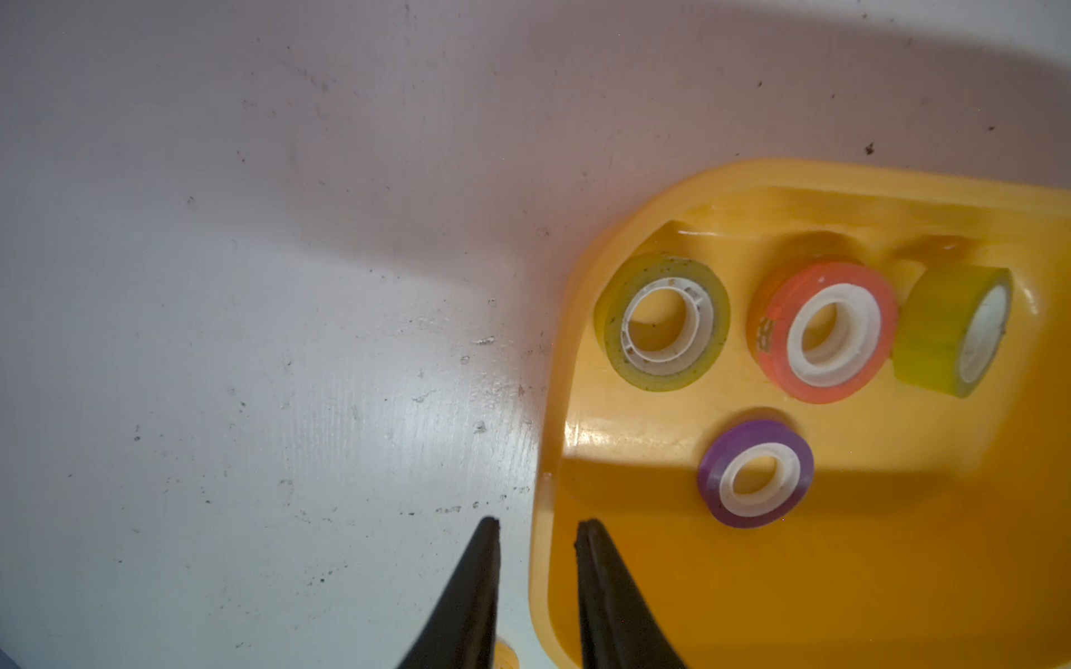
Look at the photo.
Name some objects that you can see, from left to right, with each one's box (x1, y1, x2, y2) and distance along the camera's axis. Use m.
1. yellow tape roll: [594, 253, 730, 391], 0.154 m
2. purple tape roll: [697, 420, 814, 528], 0.182 m
3. red tape roll: [747, 258, 898, 404], 0.156 m
4. yellow tape roll: [892, 266, 1012, 398], 0.145 m

